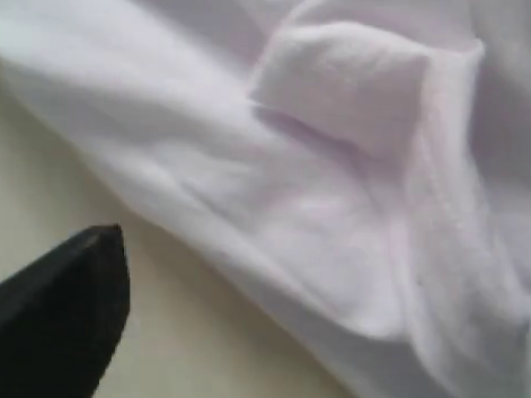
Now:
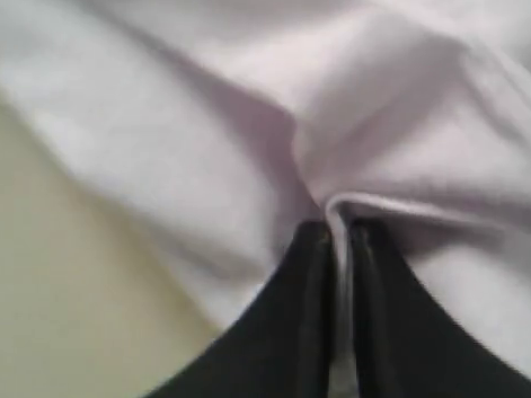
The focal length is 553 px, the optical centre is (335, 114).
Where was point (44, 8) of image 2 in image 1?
out of view
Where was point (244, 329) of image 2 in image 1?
on the gripper
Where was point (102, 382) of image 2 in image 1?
out of view
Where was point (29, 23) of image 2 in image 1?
out of view
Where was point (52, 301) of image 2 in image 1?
out of view
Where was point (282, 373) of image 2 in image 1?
on the gripper
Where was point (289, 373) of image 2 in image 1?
on the gripper
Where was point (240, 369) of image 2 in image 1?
on the gripper
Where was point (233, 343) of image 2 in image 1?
on the gripper
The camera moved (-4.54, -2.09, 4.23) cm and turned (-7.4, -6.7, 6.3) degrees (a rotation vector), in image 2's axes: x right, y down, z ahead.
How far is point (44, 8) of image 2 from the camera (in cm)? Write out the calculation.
Same point in image 1: out of view, so can't triangulate
Depth by eye ≈ 13.8 cm
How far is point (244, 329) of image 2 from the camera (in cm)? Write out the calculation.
Same point in image 1: it moves with the camera, so can't triangulate
Depth by eye ≈ 7.7 cm
